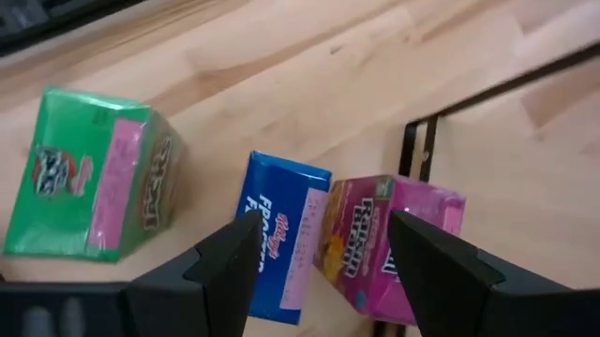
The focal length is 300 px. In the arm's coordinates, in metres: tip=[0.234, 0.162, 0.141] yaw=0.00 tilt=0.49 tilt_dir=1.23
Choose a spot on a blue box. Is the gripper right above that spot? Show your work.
Blue box: pixel (277, 237)
Going straight down, the gripper lands at: (313, 220)
Error right in the picture ≈ -0.016 m
Error up in the picture ≈ -0.008 m
Picture right, in the arm's axes = (cos(yaw), sin(yaw)) = (cos(0.00), sin(0.00)) = (1.000, 0.000)
Picture up, in the arm's axes = (-sin(yaw), cos(yaw)) = (0.000, 1.000)
Move = error right × picture right + error up × picture up = -0.016 × (1.000, 0.000) + (-0.008) × (0.000, 1.000) = (-0.016, -0.008) m
Goal = tip + move = (0.234, 0.162) + (-0.016, -0.008) = (0.218, 0.154) m
Length of the move = √((-0.016)² + (-0.008)²) = 0.018 m
Lined up (within 0.02 m)? 0.018 < 0.02, so yes
